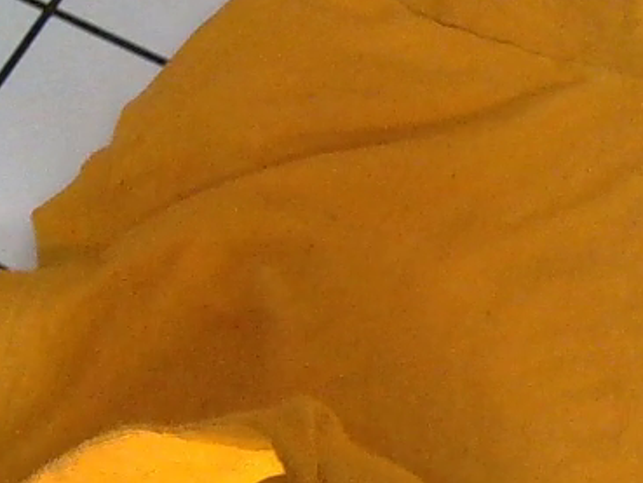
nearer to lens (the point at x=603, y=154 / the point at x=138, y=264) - The point at x=138, y=264
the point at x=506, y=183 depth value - 26.5 cm
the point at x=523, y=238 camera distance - 26.0 cm
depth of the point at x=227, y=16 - 27.8 cm
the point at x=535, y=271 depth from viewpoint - 25.6 cm
